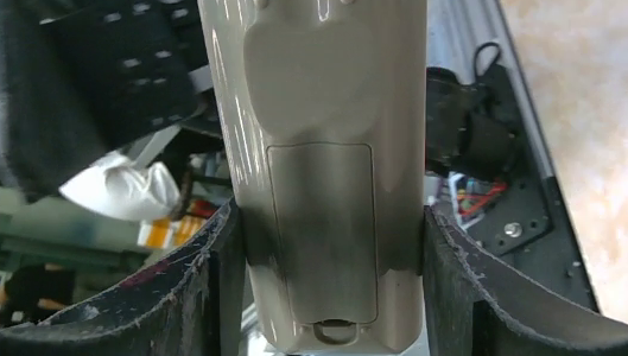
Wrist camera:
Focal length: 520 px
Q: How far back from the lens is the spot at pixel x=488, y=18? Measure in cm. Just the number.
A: 57.4
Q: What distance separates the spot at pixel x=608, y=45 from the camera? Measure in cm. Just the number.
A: 41.6
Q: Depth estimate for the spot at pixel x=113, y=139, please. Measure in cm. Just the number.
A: 19.2
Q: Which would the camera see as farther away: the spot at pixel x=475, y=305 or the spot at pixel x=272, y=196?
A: spot at pixel x=272, y=196
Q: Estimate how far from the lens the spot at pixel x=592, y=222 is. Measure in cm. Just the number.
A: 40.0
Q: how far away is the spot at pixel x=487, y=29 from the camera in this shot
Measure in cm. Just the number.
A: 57.3
